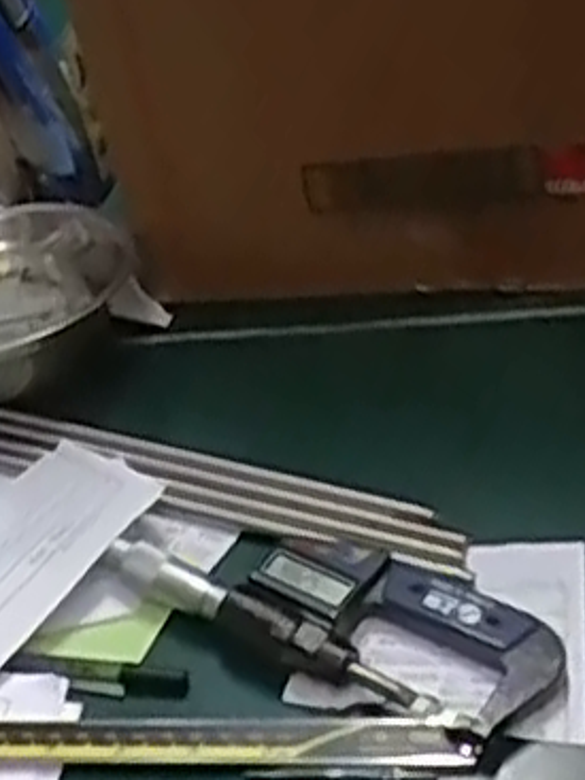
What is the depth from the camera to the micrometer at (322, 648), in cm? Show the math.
Opposite edges: (112, 541), (558, 689)
True size across the line of sight ≈ 16.9 cm
Size in pixels = √((558 − 112)² + (689 − 541)²) = 470 px
Focal length ≈ 1310 px
Depth = focal length × true size / size in pixels = 1310 × 16.9 / 470 = 47.1 cm
